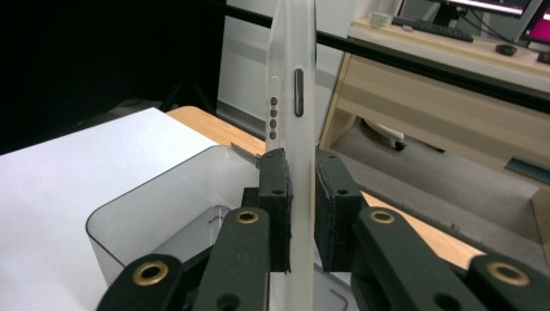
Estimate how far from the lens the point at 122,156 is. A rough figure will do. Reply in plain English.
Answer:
The point at 122,156 lies at roughly 44 centimetres from the camera.
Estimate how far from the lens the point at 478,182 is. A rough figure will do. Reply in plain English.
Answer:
The point at 478,182 lies at roughly 166 centimetres from the camera.
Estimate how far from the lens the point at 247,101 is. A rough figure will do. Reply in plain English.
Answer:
The point at 247,101 lies at roughly 172 centimetres from the camera.
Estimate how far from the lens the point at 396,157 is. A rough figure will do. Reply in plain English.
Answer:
The point at 396,157 lies at roughly 174 centimetres from the camera.
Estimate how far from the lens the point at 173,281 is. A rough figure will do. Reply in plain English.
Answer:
The point at 173,281 lies at roughly 5 centimetres from the camera.
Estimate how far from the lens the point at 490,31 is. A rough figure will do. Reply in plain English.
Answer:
The point at 490,31 lies at roughly 144 centimetres from the camera.
